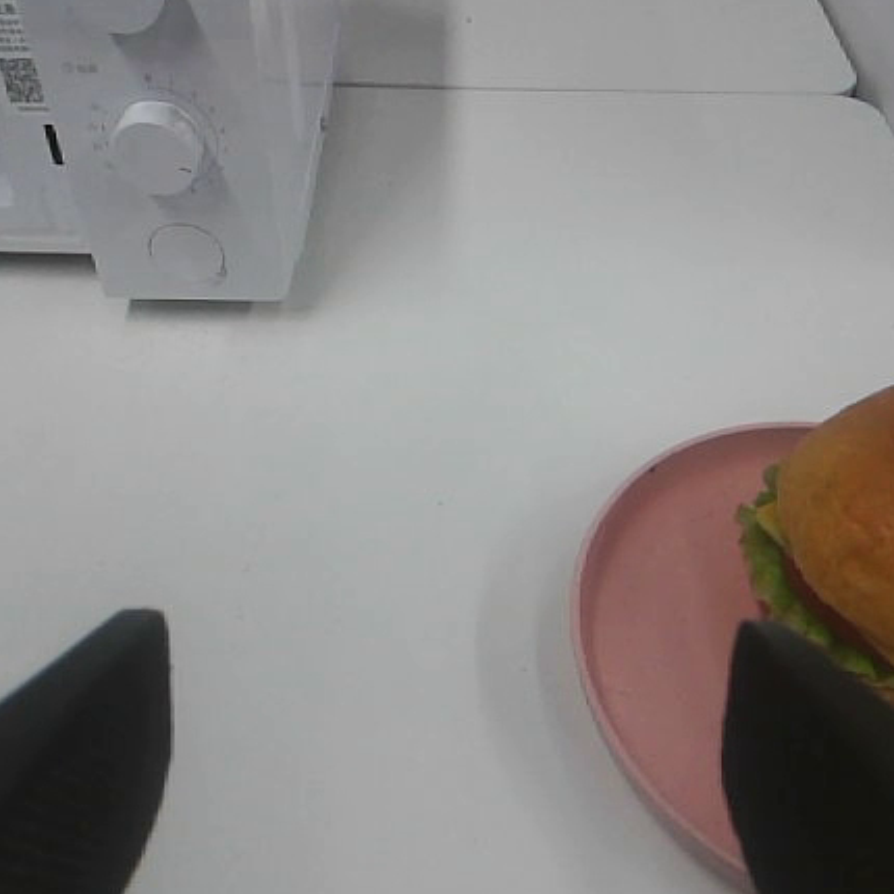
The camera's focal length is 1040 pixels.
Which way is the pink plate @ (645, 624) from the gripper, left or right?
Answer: right
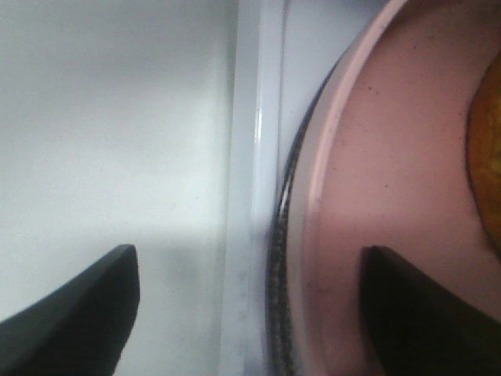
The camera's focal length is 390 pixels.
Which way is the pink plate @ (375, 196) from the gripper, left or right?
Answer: right
